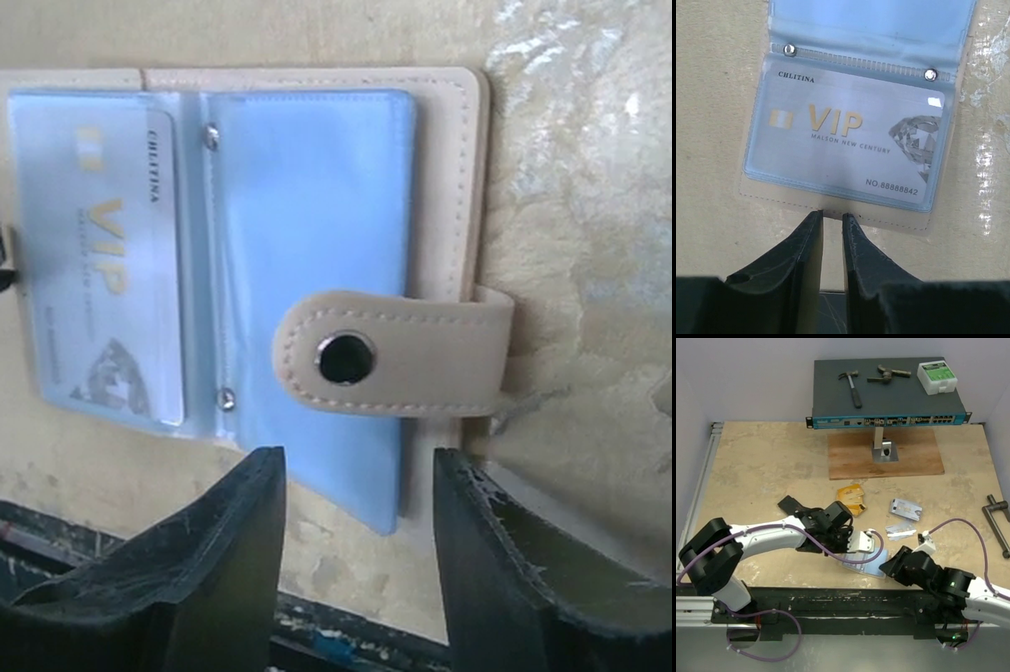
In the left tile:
<question>Camera-to-holder at 453,186 range, in m? Number only.</question>
<answer>0.140</answer>
<question>Point 59,655 further away than point 125,20? Return a boolean.</question>
<answer>false</answer>
<question>What's the distance to point 127,193 from the camera position, in m? Number only.</question>
<answer>0.191</answer>
<question>Distance from point 132,371 to point 59,655, in m? Number only.</question>
<answer>0.170</answer>
